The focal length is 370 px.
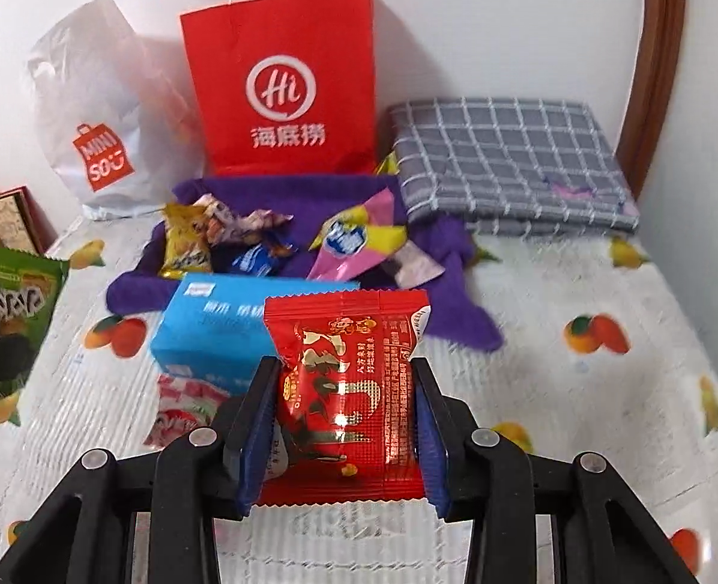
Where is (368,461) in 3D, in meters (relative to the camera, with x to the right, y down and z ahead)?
(0.003, 0.046, 0.093)

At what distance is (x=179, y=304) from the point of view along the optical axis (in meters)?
0.27

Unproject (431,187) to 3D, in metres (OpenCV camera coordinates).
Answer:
(0.081, -0.115, 0.394)

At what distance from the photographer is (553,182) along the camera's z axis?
1.399 feet

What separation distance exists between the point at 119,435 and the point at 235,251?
225 mm

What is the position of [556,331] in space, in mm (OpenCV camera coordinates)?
(188, 40, 316)

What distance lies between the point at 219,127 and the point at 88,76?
0.631ft

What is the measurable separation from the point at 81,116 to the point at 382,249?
0.42m

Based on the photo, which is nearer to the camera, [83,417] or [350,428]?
[350,428]

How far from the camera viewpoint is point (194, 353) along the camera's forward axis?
24.6 centimetres

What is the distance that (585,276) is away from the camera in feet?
1.21

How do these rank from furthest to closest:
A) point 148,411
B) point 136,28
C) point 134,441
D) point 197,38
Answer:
1. point 136,28
2. point 197,38
3. point 148,411
4. point 134,441

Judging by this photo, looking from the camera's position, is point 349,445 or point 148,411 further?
point 148,411

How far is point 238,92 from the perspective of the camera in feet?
1.25

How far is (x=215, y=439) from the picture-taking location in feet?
0.25

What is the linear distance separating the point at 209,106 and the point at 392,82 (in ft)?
0.87

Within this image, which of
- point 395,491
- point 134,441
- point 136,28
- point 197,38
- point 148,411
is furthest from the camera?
point 136,28

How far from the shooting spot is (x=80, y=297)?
1.166 feet

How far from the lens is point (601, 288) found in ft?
1.16

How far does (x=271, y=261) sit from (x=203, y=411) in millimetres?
174

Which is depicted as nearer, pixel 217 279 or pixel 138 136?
pixel 217 279

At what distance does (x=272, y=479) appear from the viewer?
94mm

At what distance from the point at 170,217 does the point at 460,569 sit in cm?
38.4
